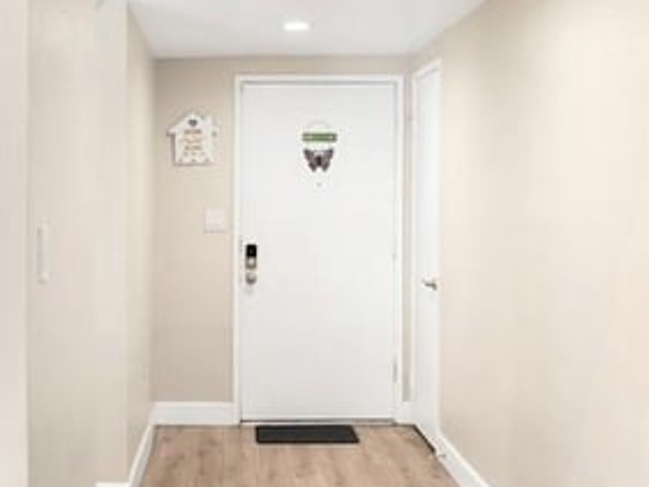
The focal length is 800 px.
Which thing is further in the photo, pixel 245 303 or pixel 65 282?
pixel 245 303

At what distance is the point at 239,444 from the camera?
432 cm

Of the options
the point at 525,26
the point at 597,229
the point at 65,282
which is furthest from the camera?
the point at 525,26

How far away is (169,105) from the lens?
15.0ft

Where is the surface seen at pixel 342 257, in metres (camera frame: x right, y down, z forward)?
(0.09, 0.08, 4.74)

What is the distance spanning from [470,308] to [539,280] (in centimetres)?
81

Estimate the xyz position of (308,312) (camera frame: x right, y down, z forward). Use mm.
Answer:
(-110, 402, 4726)

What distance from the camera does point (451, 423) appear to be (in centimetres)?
401

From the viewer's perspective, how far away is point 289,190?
185 inches

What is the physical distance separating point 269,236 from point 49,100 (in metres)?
2.91

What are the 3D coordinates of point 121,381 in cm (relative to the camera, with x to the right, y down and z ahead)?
(-87, 59, 335)

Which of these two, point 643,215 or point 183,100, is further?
point 183,100

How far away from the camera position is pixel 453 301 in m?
3.95

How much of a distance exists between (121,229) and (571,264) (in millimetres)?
1805

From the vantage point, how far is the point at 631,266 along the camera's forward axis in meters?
2.29

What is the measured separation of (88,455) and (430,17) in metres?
2.46

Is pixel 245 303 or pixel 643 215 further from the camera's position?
pixel 245 303

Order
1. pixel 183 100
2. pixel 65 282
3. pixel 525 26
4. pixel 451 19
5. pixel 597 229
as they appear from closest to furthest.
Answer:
1. pixel 65 282
2. pixel 597 229
3. pixel 525 26
4. pixel 451 19
5. pixel 183 100

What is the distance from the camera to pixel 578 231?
8.53 ft

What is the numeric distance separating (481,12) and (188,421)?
2.75m

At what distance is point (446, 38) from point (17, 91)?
9.23 ft

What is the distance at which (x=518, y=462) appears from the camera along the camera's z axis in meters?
3.13

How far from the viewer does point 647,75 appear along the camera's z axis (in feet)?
7.11
